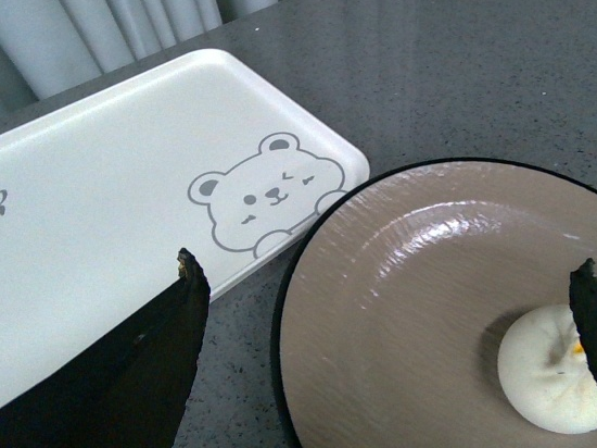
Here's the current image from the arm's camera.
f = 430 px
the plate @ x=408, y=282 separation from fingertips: 16.0 cm
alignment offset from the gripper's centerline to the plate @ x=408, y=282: 2.8 cm right; 10.4 cm down
